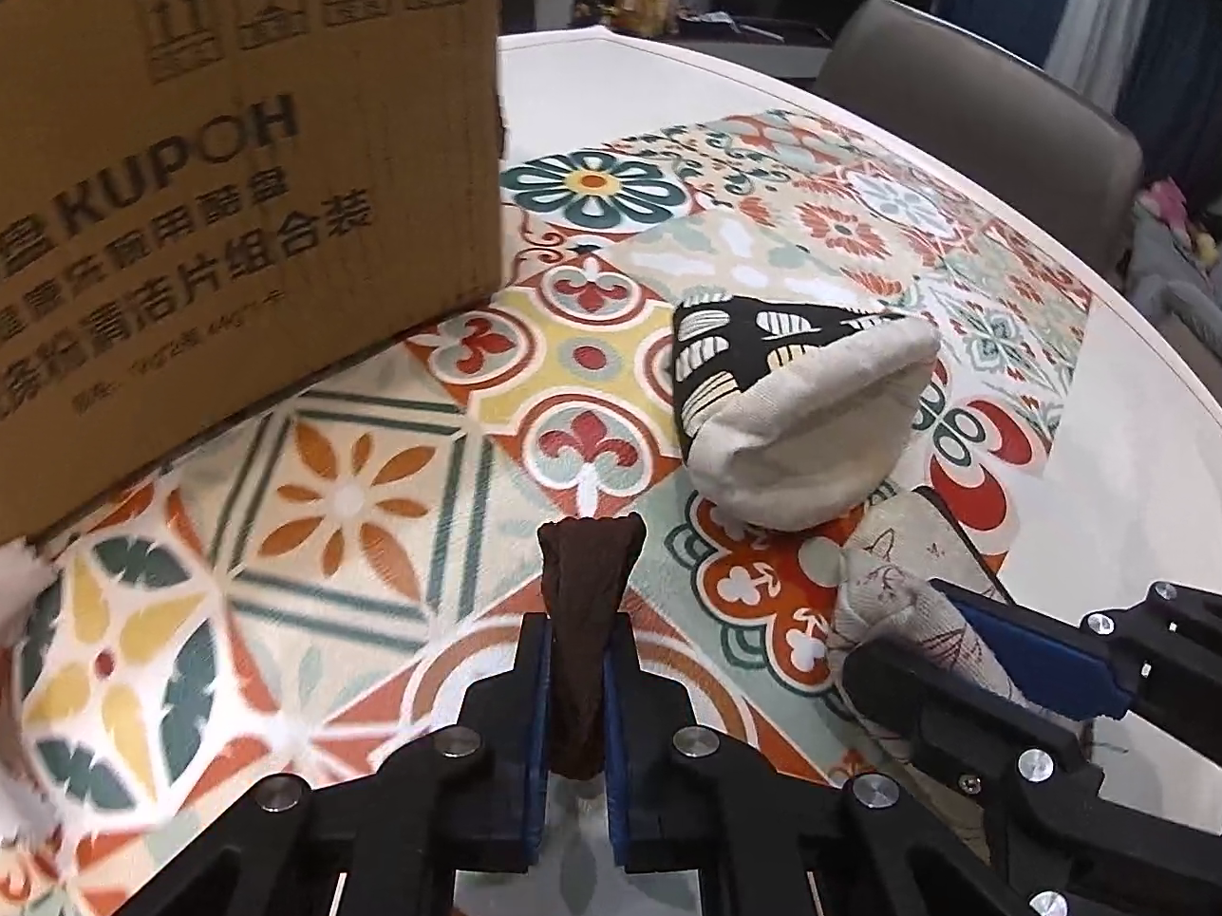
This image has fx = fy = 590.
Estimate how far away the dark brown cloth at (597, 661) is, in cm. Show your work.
Actual span ≈ 5.1 cm
Endpoints: (590, 518), (603, 760)
Apparent span = √((603 − 590)² + (760 − 518)²) = 242 px
Distance from the camera = focal length × actual span ÷ apparent span = 590 × 5.1 ÷ 242 = 12.4 cm
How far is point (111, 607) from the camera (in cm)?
13.0
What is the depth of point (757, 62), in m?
2.185
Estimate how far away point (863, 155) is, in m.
0.352
